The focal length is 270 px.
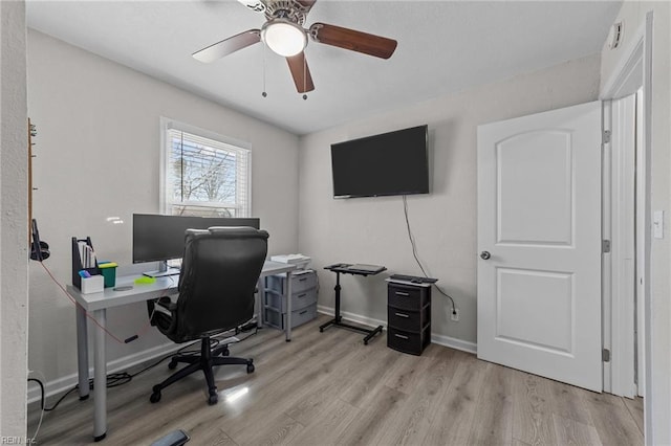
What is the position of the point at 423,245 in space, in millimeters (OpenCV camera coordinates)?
(912, 235, 2859)

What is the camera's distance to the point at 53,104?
191 cm

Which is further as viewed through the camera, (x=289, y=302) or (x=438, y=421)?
(x=289, y=302)

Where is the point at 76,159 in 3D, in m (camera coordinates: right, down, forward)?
(-1.90, -0.46, 2.01)

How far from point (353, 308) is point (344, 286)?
0.29 metres

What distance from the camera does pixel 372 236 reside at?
10.6 feet

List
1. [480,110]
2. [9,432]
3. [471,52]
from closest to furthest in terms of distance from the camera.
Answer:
1. [9,432]
2. [471,52]
3. [480,110]

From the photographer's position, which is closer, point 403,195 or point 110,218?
point 110,218

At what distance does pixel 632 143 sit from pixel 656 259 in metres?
1.16

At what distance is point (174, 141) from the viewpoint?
2.58 metres

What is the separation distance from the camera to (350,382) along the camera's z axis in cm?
207

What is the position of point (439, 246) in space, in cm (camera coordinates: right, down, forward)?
(105, 24, 276)

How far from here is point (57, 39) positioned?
6.30ft

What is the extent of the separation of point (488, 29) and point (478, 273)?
1853mm

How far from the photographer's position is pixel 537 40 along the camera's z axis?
1918 millimetres

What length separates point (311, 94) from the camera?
8.89ft

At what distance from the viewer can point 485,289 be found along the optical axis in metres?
2.38

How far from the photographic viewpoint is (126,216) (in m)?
2.26

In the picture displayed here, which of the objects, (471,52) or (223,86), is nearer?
(471,52)

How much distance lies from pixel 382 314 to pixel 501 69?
261 centimetres

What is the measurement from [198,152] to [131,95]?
0.68 meters

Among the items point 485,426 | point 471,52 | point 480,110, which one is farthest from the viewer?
point 480,110

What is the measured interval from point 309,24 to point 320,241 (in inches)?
96.4
